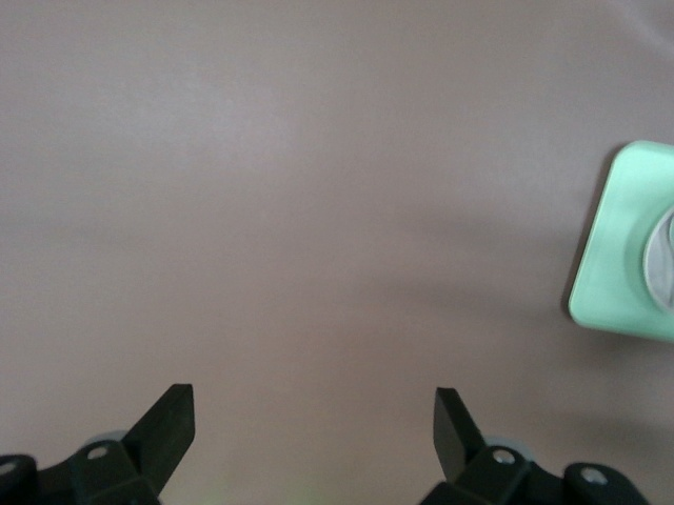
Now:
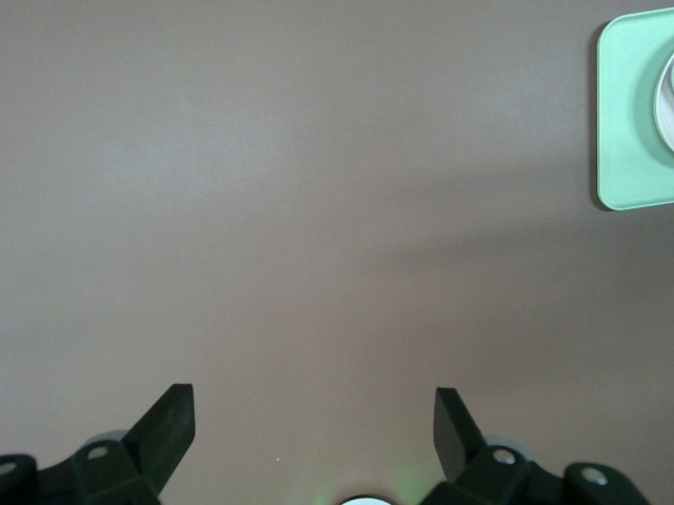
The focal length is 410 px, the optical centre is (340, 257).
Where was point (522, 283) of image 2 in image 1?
[471, 363]
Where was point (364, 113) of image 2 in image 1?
[371, 148]
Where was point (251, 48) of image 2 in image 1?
[279, 47]
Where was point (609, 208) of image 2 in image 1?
[573, 320]
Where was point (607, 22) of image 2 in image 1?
[629, 141]
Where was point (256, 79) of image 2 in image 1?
[274, 78]
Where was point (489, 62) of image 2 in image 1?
[507, 141]
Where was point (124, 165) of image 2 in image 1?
[112, 118]
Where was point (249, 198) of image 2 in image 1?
[229, 193]
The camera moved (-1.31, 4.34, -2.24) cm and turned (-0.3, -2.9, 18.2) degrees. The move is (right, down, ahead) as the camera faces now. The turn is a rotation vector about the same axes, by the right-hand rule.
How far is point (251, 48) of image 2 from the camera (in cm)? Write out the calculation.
Match in image 1: (279, 47)
Lens distortion: small
Without the rotation = (279, 47) rotated by (0.3, 2.9, -18.2) degrees = (237, 73)
Shift in y = 73 - 48 = 25 px
Pixels from centre = 73 - 257 = -184 px
Depth = (focal length * move down - pixels from centre * move ahead) / shift = (410 * 4.34 - (-184) * (-2.24)) / 25 = (1779.4 - 412.16) / 25 = 1367.24 / 25 = 54.7 cm
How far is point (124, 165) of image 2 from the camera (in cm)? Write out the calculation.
Match in image 1: (112, 118)
Lens distortion: small
Without the rotation = (112, 118) rotated by (0.3, 2.9, -18.2) degrees = (107, 193)
Shift in y = 193 - 165 = 28 px
Pixels from centre = 193 - 257 = -64 px
Depth = (focal length * move down - pixels from centre * move ahead) / shift = (410 * 4.34 - (-64) * (-2.24)) / 28 = (1779.4 - 143.36) / 28 = 1636.04 / 28 = 58.4 cm
